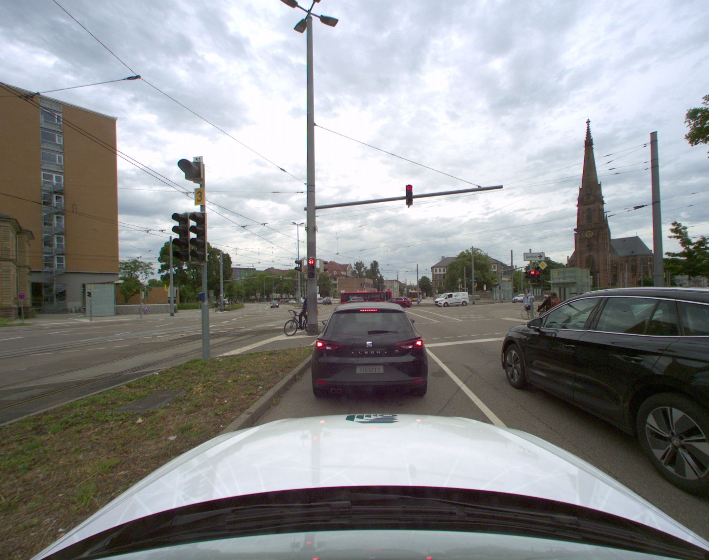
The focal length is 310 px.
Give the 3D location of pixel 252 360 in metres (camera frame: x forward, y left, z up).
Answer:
(7.42, 2.38, -1.87)

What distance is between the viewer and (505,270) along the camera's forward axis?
51.5m

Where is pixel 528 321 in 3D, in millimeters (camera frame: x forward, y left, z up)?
(4355, -2491, -585)

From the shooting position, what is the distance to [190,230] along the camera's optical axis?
7.22 metres

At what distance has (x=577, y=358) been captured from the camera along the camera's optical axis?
3.46 meters

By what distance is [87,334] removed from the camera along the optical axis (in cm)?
1766

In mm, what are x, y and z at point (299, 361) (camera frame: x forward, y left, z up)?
(7088, 1216, -1824)

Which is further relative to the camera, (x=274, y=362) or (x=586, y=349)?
(x=274, y=362)

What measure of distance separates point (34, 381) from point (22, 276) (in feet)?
159

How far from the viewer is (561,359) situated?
12.3 feet

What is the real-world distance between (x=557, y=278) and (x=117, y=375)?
40617 mm

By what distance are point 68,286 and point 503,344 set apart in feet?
252

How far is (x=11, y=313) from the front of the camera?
35.1 m

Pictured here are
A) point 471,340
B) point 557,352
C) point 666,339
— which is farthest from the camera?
point 471,340

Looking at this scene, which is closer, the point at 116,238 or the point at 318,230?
the point at 318,230

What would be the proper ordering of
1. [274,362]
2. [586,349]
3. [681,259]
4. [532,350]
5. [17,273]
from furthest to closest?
1. [17,273]
2. [681,259]
3. [274,362]
4. [532,350]
5. [586,349]

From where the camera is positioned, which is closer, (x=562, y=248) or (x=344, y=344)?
(x=344, y=344)

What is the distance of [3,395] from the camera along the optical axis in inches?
225

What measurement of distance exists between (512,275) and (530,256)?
3815cm

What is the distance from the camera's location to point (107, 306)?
42613 millimetres

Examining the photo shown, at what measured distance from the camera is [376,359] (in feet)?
13.8

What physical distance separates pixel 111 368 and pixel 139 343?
503cm

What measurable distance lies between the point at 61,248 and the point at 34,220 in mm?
5466
